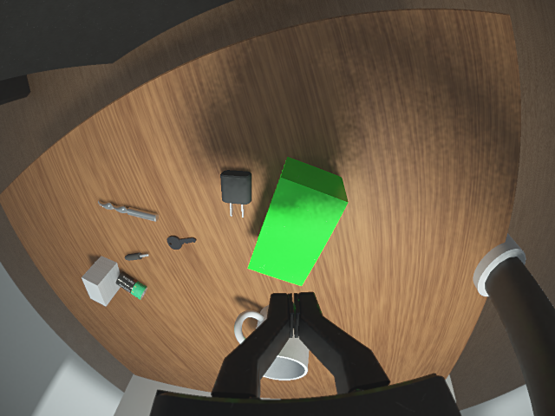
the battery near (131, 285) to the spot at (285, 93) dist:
36 centimeters
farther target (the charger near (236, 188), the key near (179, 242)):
the key
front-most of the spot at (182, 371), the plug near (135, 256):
the plug near (135, 256)
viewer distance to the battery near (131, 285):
35 centimeters
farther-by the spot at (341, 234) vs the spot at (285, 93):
6 centimeters
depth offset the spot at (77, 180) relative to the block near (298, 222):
8 centimeters
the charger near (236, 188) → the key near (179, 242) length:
12 centimeters
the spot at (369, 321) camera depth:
34 centimeters
